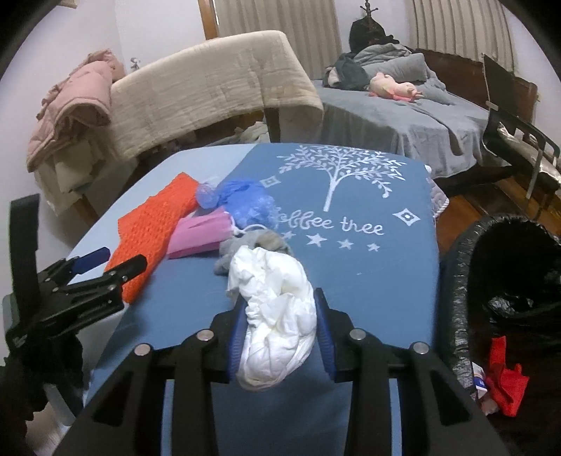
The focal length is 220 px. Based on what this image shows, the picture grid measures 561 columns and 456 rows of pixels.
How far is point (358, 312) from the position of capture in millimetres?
154

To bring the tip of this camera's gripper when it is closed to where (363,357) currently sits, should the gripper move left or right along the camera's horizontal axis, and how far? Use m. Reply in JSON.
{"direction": "right", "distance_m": 0.027}

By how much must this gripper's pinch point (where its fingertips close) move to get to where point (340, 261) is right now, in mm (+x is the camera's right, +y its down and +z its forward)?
(53, -16, 60)

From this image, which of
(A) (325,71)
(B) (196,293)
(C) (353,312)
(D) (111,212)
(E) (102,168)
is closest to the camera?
(C) (353,312)

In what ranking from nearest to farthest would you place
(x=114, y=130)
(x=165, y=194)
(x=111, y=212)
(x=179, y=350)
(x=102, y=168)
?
(x=179, y=350), (x=165, y=194), (x=111, y=212), (x=114, y=130), (x=102, y=168)

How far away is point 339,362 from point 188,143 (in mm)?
2632

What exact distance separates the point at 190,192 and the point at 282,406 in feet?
0.89

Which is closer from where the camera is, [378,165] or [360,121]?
[378,165]

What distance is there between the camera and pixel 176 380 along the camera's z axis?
2.02 inches

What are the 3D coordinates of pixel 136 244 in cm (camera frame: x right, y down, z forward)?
(-17.1, 0.7, 21.4)

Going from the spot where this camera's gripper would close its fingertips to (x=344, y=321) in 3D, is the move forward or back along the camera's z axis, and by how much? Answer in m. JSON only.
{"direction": "back", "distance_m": 0.039}

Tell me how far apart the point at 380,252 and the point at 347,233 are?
40 mm

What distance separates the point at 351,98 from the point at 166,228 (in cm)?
110.8

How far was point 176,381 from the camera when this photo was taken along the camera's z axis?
51 mm

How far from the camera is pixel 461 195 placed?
3.120ft

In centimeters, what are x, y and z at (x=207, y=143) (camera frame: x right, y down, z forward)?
(-75.2, -97.7, 197.4)

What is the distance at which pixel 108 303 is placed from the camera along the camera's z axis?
0.369 feet

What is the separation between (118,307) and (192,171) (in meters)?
0.33

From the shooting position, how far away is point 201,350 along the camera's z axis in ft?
0.22

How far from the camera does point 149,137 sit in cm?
52.8

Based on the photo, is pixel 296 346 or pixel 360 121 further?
pixel 360 121

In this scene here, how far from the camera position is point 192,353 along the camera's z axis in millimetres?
65

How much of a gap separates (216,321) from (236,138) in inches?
80.98

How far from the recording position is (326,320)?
0.09 m

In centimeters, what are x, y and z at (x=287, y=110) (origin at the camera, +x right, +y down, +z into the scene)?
(2.1, -40.0, 58.5)

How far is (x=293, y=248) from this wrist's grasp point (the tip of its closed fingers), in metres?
0.09

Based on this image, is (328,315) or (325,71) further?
(325,71)
